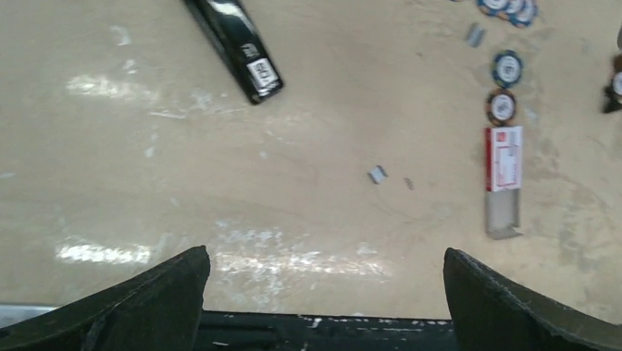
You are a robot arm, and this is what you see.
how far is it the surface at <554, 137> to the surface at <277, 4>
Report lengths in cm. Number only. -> 34
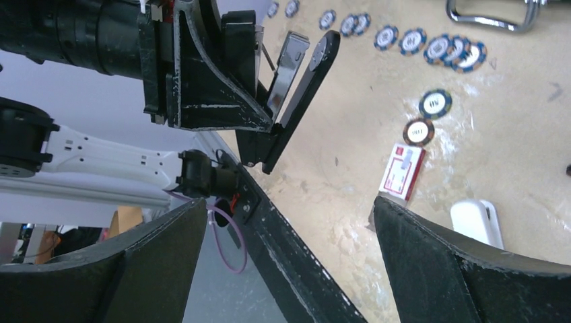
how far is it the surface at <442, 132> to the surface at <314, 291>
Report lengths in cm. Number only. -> 29
